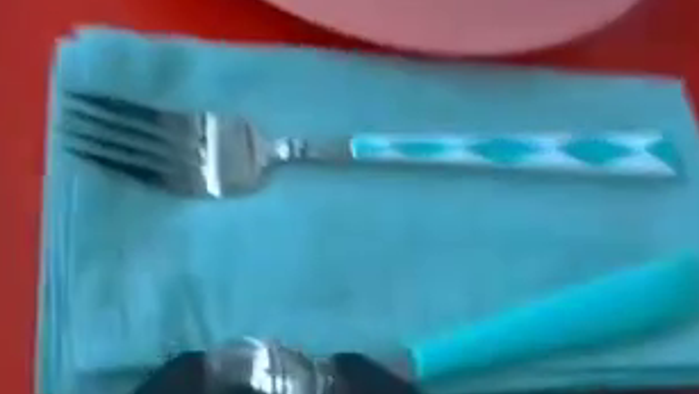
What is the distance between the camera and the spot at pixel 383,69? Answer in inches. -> 10.4 inches
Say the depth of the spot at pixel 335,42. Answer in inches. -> 10.8 inches
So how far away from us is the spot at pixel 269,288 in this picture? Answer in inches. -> 8.6 inches
